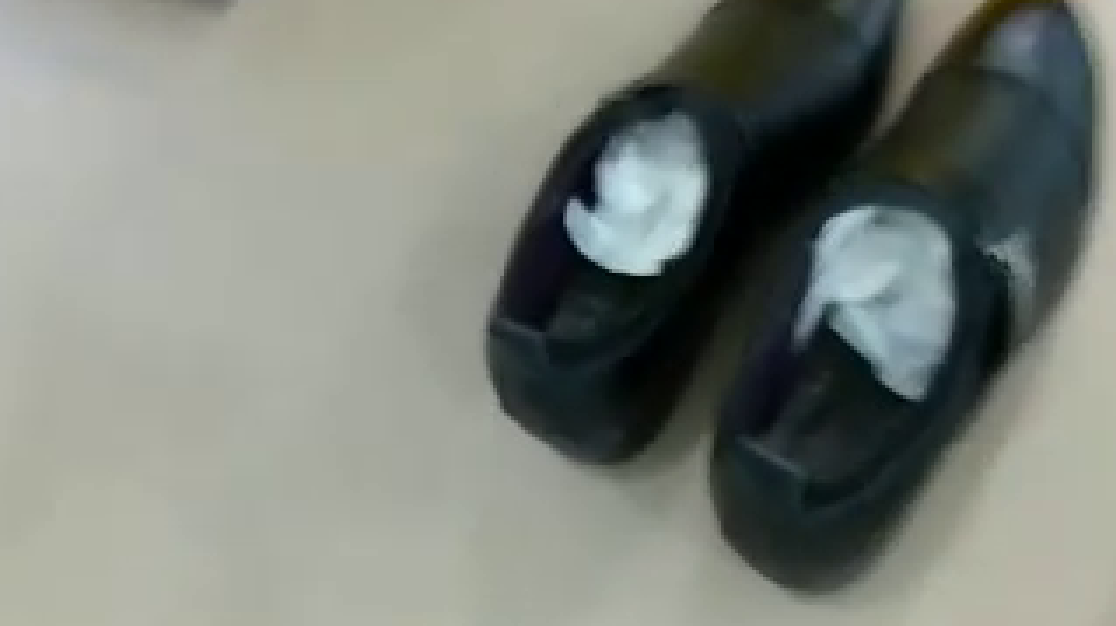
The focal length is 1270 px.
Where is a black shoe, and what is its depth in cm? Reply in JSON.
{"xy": [778, 78], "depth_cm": 46.7}
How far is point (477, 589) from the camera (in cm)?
50.5
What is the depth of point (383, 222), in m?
0.589
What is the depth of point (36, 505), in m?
0.605
